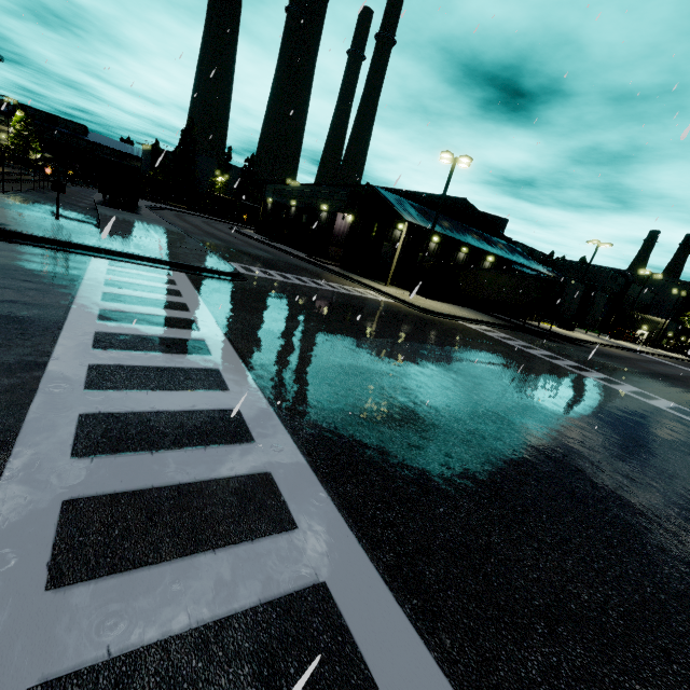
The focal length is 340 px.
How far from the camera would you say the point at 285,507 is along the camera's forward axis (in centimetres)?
356

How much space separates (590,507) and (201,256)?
16981mm

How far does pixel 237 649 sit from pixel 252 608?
0.90ft

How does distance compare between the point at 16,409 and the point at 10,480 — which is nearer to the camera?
the point at 10,480

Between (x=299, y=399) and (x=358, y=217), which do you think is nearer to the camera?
(x=299, y=399)

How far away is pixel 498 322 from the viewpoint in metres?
25.7

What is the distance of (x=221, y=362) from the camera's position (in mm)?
6457

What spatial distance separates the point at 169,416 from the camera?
176 inches

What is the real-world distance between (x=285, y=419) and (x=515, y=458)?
4.08 meters

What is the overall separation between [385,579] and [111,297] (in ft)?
28.0

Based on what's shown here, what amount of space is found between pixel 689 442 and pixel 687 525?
258 inches

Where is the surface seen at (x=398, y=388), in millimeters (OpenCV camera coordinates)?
(1195, 977, 7723)

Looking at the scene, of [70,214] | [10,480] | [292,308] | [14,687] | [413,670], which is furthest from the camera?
[70,214]

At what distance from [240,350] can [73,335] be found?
9.22 feet

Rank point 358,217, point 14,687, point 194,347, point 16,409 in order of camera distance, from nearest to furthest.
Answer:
point 14,687 → point 16,409 → point 194,347 → point 358,217

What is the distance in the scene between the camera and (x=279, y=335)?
900cm

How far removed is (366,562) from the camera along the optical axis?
3.20 m

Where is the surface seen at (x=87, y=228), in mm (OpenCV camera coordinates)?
(-11372, -5173, 15258)

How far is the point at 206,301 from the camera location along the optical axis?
1022cm

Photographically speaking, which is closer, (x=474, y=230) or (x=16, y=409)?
(x=16, y=409)

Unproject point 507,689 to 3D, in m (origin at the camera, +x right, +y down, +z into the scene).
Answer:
(1.18, 2.51, 2.51)

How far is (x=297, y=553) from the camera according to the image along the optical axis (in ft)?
10.1

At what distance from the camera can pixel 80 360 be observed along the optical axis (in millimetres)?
5164
